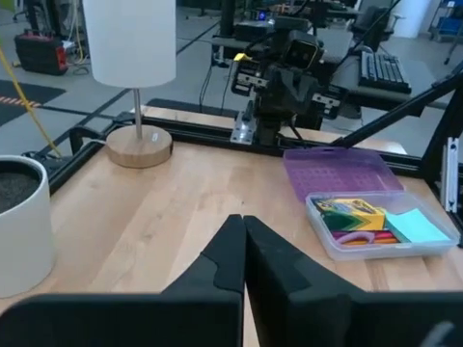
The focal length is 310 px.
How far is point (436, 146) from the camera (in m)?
0.67
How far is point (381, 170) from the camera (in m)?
0.65
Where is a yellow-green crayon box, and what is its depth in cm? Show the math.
Pixel: (349, 215)
Endpoints: (321, 214), (384, 214)
Apparent size = 384 − 321 = 63 px
Real size ≈ 10.2 cm
Distance = focal length × real size ÷ apparent size = 310 × 10.2 ÷ 63 = 50.2 cm
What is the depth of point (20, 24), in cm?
484.8
